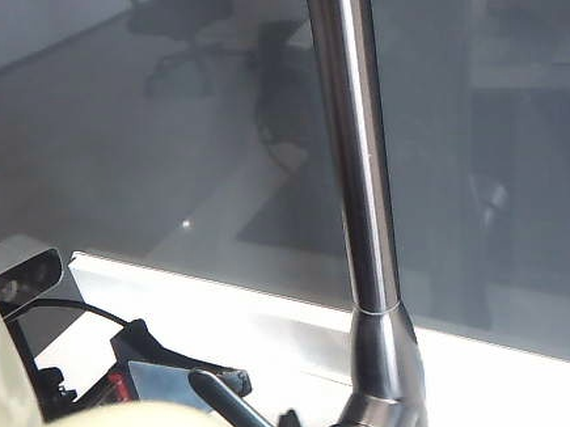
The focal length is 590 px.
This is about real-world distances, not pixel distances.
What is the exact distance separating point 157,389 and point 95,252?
276 mm

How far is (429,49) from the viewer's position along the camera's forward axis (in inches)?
11.74

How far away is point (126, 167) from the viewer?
0.461m

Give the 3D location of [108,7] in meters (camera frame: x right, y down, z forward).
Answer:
(-0.112, -0.132, 0.384)

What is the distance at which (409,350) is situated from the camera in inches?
12.44

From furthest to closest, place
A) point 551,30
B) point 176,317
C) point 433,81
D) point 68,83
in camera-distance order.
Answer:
point 176,317 → point 68,83 → point 433,81 → point 551,30

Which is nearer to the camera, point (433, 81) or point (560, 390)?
point (433, 81)

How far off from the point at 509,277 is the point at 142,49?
0.887 feet

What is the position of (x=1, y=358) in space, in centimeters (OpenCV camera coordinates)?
(-4.3, 2.2, 9.3)

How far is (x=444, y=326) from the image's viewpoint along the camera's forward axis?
39.5cm

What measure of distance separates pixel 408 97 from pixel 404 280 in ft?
0.423

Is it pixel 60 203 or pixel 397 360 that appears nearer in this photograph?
pixel 397 360

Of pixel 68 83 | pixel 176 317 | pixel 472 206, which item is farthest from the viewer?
pixel 176 317

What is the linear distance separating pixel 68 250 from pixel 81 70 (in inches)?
8.03

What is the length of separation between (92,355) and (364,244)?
0.345 m

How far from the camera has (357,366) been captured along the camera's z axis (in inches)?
12.66

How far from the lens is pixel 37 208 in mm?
549

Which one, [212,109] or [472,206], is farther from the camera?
[212,109]

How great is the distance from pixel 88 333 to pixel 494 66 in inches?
17.03

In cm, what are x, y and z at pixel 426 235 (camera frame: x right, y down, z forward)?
(8.6, 1.3, 36.0)

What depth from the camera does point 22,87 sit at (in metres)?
0.462

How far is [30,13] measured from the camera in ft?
1.366

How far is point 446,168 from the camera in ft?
1.080
